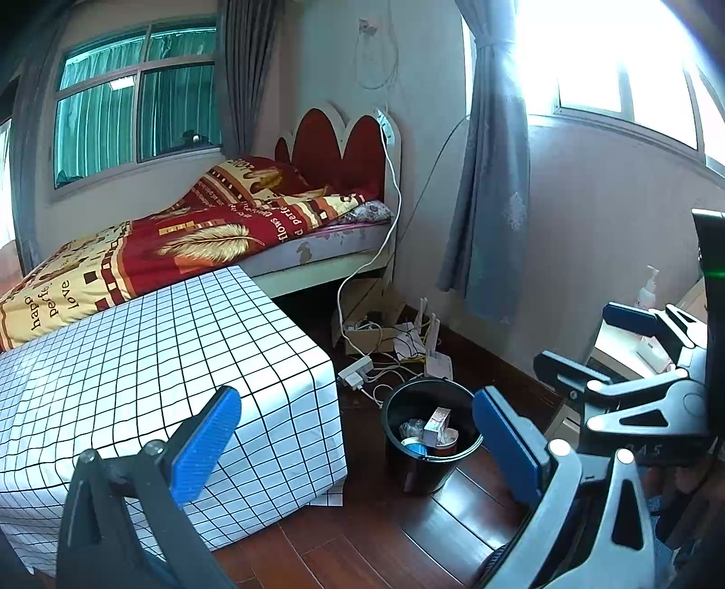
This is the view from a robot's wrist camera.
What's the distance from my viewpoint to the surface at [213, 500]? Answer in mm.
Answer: approx. 354 mm
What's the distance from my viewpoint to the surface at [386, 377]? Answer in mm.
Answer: approx. 998 mm
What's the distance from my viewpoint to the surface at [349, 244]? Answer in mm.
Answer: approx. 1085 mm
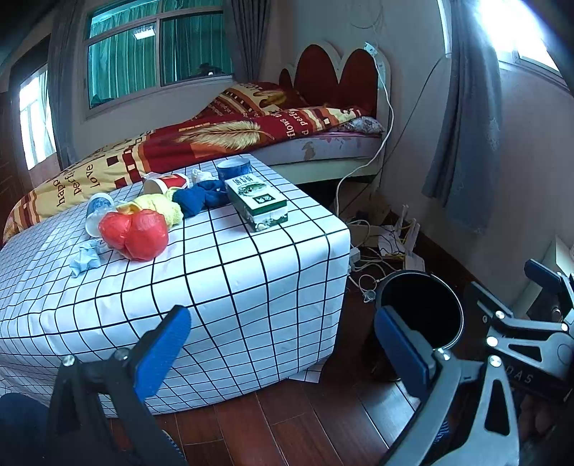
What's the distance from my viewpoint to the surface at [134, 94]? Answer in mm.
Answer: approx. 1371 mm
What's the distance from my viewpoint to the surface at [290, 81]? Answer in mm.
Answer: approx. 1551 mm
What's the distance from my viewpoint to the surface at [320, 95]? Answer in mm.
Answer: approx. 1235 mm
